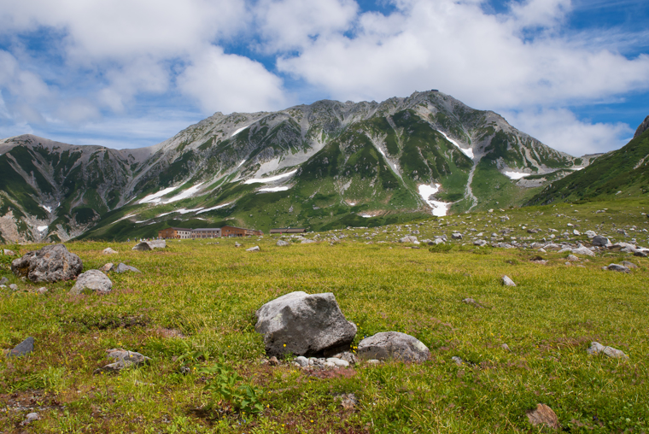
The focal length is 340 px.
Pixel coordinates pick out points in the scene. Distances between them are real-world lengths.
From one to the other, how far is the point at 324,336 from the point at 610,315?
12401 millimetres

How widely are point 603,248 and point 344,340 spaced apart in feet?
105

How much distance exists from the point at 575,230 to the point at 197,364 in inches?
1666

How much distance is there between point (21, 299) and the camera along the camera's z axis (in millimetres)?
11995

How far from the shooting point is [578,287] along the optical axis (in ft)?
60.1

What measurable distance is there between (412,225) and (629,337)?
115 ft

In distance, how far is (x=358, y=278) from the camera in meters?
18.3

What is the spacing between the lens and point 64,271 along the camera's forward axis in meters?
15.7

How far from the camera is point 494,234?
38.6 metres

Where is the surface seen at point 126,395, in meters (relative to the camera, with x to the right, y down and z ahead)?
(-4.12, 3.71, 7.48)

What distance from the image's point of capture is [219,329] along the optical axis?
10822 mm

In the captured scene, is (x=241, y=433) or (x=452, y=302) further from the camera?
(x=452, y=302)

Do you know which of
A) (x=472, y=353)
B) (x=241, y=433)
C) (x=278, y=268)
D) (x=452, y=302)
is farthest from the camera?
(x=278, y=268)

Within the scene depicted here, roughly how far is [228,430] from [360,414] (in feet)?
8.46

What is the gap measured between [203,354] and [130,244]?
2423 cm

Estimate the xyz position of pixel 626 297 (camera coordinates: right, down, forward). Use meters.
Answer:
(14.76, 3.93, 17.01)

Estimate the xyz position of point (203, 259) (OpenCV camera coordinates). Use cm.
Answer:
(-797, 278, 2304)

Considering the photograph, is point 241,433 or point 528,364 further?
point 528,364

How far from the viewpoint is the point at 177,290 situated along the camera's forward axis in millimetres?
14516

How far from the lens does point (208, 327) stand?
10812 millimetres

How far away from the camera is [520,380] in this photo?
8.55 m

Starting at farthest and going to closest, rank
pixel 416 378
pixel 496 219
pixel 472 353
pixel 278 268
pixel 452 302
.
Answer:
pixel 496 219, pixel 278 268, pixel 452 302, pixel 472 353, pixel 416 378

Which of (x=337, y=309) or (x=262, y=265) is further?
(x=262, y=265)
